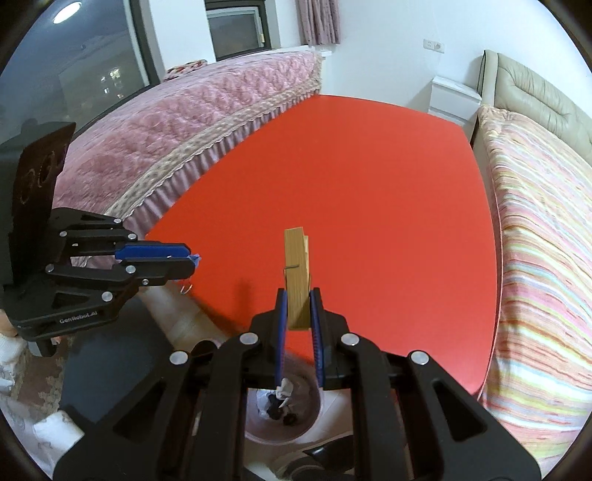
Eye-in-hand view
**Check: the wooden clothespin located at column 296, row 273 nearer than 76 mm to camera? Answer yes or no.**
no

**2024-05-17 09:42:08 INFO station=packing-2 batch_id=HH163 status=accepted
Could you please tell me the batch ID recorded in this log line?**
HH163

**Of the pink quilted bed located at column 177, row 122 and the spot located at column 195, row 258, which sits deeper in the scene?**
the pink quilted bed

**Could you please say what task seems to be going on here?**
Handling a clothespin with grippers

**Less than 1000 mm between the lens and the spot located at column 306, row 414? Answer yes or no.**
yes

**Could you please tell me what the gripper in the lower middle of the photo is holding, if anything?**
A wooden clothespin

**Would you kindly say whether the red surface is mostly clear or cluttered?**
Mostly clear

